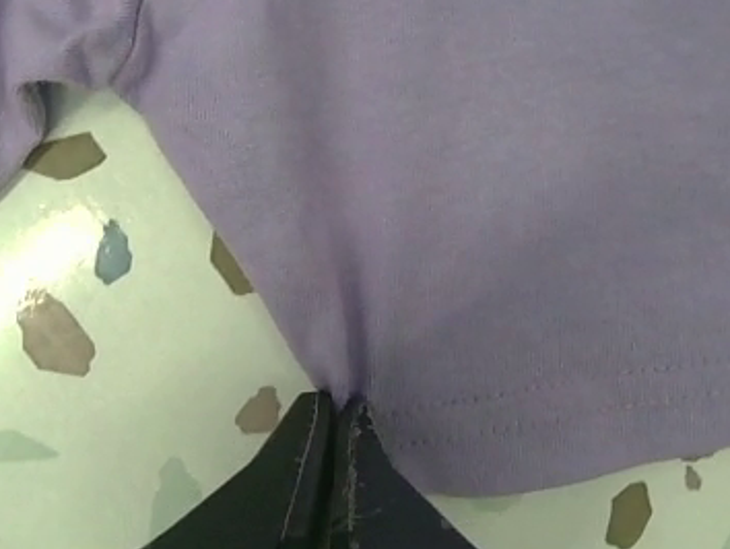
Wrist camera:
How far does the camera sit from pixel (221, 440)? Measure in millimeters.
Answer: Somewhere near 154 millimeters.
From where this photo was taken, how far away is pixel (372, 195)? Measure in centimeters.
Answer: It's 14.7 centimeters away.
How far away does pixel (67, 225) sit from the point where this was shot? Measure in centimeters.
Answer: That's 15.0 centimeters.
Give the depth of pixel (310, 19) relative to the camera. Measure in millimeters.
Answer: Maybe 143 millimeters.
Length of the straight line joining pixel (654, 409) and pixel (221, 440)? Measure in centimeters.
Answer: Looks like 8.3 centimeters.
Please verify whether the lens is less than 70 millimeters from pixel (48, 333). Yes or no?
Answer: No
